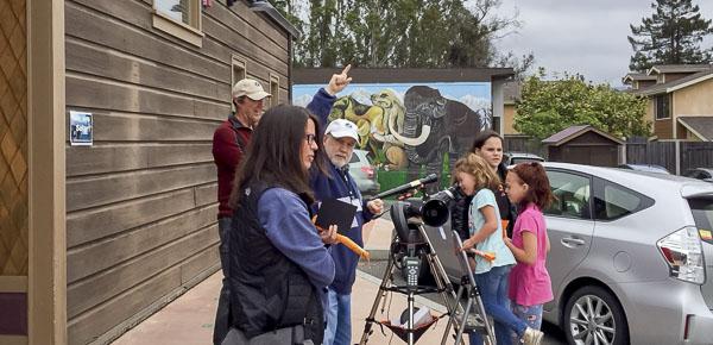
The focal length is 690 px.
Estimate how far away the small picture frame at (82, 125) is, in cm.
462.9
